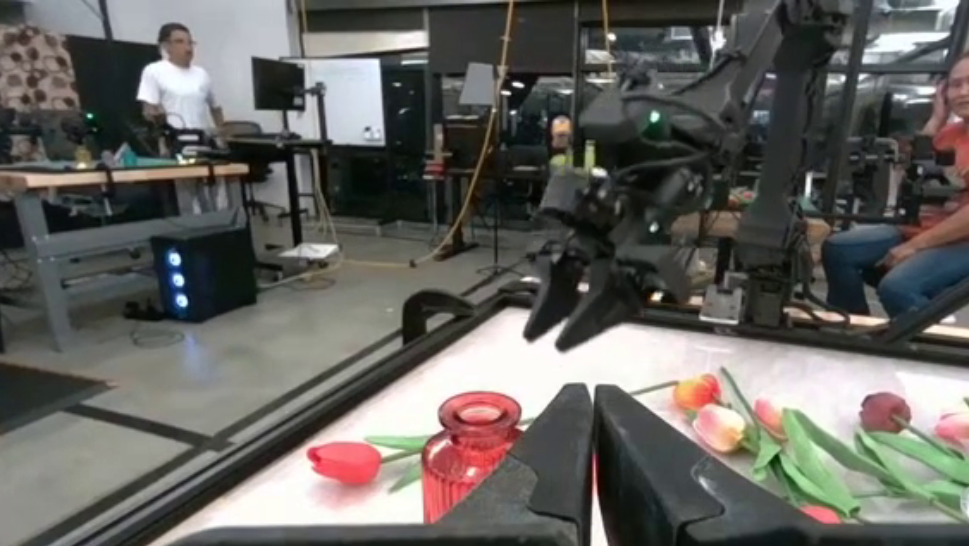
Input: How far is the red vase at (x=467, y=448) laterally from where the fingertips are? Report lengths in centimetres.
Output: left by 4.0 centimetres
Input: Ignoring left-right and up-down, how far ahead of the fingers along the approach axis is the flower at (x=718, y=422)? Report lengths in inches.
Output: 12.0 inches
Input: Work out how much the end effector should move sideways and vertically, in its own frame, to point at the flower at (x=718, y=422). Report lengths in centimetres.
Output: right by 13.6 centimetres; down by 18.4 centimetres
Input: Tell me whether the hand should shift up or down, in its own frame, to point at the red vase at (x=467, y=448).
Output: down
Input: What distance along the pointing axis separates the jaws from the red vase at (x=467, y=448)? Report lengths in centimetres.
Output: 9.7 centimetres
